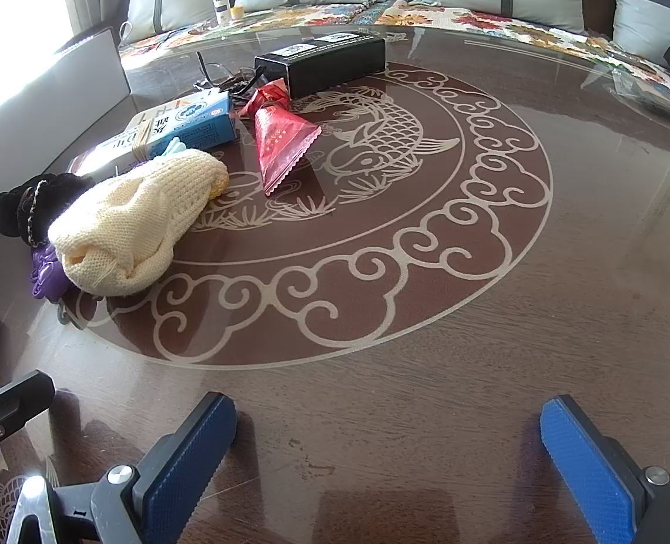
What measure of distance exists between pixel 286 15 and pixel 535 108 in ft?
3.105

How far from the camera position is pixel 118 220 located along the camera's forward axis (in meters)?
0.127

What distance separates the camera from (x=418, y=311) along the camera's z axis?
13.4 cm

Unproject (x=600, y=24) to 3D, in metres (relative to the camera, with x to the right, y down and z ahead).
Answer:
(0.840, -0.869, 0.760)

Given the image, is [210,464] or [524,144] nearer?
[210,464]

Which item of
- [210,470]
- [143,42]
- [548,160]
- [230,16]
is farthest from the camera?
[143,42]

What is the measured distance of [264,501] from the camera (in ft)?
0.316

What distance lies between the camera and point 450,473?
9.5cm

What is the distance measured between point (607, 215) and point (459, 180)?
0.290 feet

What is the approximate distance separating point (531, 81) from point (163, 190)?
327mm

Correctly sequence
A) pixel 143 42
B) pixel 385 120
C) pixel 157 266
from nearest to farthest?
pixel 157 266, pixel 385 120, pixel 143 42

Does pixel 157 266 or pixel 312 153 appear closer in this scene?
pixel 157 266

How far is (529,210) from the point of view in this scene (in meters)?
0.164

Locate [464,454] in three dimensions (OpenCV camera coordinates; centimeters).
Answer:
(3.9, 5.8, 9.8)

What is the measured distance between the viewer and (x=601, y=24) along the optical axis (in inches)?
29.82

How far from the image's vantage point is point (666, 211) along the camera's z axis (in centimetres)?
15.7

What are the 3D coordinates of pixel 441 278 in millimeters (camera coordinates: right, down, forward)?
(43, 3, 142)

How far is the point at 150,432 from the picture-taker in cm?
11.4

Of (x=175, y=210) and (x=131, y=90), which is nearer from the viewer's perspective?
(x=175, y=210)

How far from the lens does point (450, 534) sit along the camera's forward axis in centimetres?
8.3

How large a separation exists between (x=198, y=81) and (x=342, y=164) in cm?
23.5

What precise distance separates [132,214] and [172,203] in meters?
0.026

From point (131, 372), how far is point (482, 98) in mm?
294
